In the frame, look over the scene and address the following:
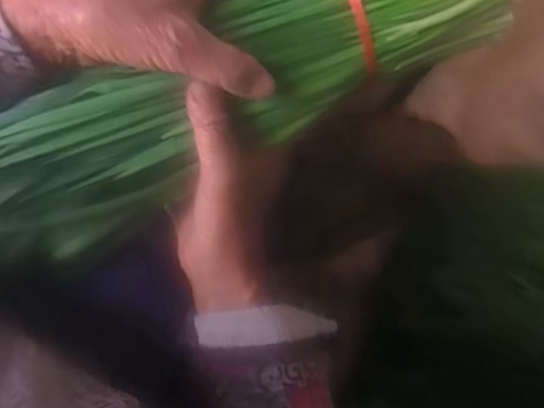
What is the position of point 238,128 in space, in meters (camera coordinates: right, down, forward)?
(-0.021, -0.047, 0.333)

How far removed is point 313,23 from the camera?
1.013 feet

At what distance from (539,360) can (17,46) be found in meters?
0.63

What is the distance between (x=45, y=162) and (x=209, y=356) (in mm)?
152

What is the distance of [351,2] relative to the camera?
30.8cm

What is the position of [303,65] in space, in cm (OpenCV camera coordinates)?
(1.8, -8.3, 31.6)

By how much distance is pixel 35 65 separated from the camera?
291mm

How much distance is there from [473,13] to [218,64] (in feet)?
0.53

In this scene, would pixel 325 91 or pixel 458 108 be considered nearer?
pixel 325 91

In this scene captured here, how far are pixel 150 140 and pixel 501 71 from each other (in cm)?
80.0

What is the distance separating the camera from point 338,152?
38.03 inches

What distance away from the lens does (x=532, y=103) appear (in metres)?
0.93

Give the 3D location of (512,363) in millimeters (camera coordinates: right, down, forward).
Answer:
(285, 188, 642)

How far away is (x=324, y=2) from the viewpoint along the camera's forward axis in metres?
0.31

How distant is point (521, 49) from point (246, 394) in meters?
0.87

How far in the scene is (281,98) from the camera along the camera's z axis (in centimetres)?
32.5

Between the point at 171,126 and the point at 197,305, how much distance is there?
0.367ft

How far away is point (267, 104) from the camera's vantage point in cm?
32.6

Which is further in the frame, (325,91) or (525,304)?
(525,304)

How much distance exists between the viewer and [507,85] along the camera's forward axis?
3.062 feet

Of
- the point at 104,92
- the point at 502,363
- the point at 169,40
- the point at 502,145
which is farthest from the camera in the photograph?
the point at 502,145

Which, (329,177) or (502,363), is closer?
(502,363)

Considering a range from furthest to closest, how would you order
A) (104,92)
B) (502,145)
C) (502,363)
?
(502,145) > (502,363) > (104,92)
